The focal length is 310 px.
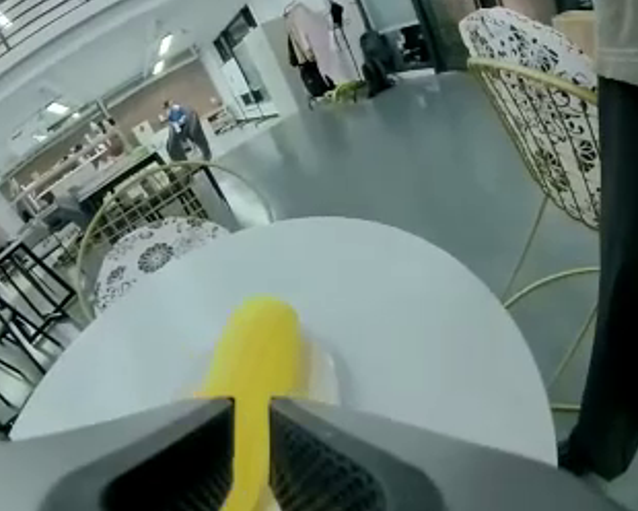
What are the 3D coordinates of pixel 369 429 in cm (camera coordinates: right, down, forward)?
(1.5, 4.7, 8.0)

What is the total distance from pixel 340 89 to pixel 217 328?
4227 mm

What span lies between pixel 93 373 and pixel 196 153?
7.249 ft

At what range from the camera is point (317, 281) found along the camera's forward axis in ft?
0.922

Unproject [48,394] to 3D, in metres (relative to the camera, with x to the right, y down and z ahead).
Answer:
(-0.313, 0.170, 0.265)

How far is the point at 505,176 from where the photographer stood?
1493 millimetres

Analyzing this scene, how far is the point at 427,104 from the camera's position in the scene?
106.28 inches

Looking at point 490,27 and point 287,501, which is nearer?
point 287,501

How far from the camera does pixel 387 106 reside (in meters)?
3.078

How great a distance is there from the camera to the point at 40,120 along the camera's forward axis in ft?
10.341

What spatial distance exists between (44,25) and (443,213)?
5028 millimetres

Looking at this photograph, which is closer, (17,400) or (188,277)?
(188,277)

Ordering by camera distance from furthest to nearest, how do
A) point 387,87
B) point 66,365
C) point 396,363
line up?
point 387,87 → point 66,365 → point 396,363

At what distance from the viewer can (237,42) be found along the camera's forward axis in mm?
4698

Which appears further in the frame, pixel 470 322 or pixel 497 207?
pixel 497 207

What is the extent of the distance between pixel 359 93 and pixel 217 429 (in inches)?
169.10

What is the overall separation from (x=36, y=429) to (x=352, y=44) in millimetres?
4464

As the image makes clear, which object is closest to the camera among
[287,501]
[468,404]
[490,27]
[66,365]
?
[287,501]

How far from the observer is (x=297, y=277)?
0.970 feet

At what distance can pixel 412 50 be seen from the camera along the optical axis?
3.450 meters

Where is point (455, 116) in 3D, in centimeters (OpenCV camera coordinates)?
(109.0, -106.2, 228.9)

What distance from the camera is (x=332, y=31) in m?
3.441

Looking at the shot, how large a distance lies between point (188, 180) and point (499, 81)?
1927mm
